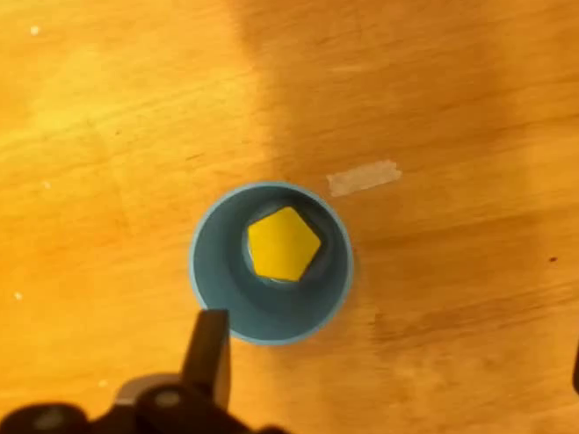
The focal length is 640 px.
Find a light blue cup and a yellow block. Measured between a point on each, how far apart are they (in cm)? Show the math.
Light blue cup: at (273, 314), depth ≈ 35.5 cm
Yellow block: at (285, 245), depth ≈ 37.8 cm
Difference in the image plane ≈ 4.0 cm
Depth difference = 37.8 - 35.5 = 2.3 cm
Distance = √(difference in the image plane² + depth difference²) = √(4.0² + 2.3²) = 4.6 cm
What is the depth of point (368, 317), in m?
0.40
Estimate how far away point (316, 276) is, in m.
0.38
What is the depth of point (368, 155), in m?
0.38
